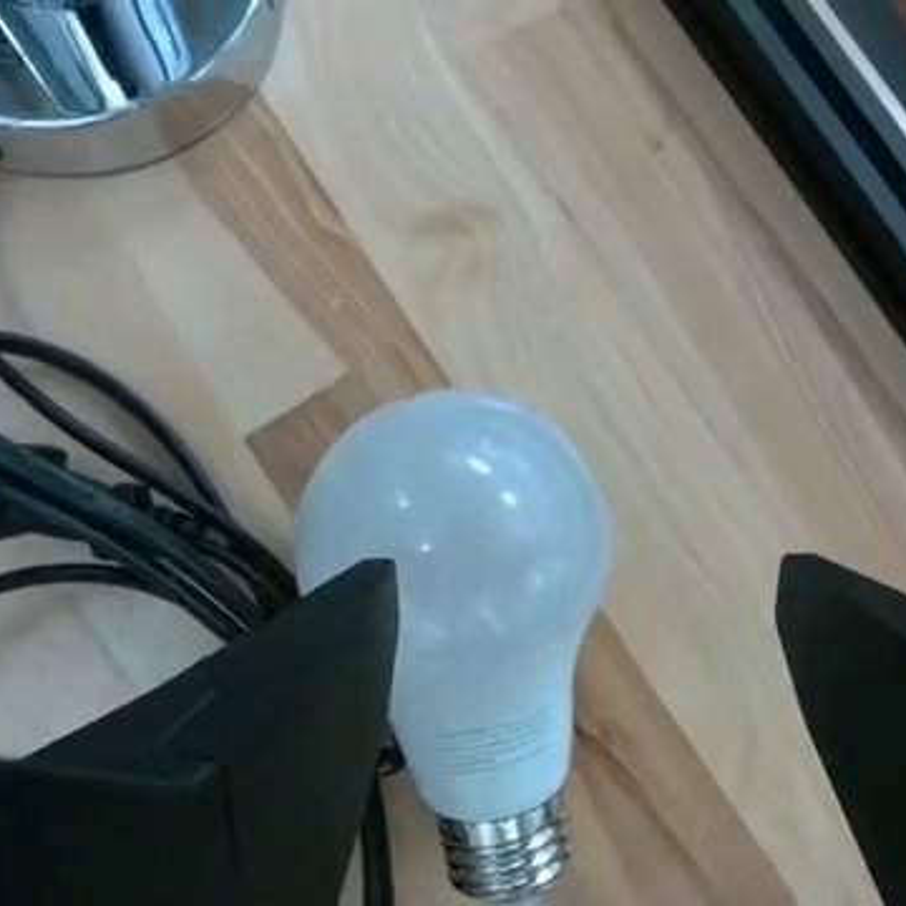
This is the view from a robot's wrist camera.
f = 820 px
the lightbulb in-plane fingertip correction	left by 0.9 in, then down by 0.8 in
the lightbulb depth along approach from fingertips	0.8 in
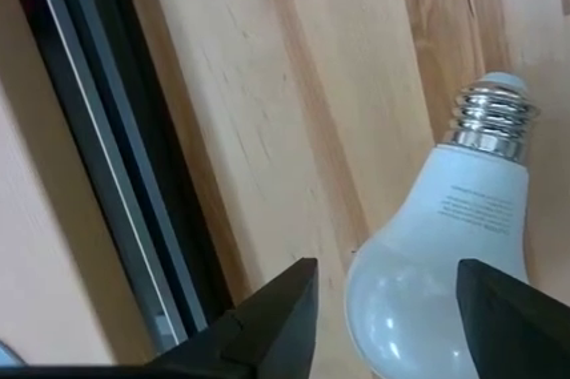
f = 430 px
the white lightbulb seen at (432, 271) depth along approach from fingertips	0.3 in
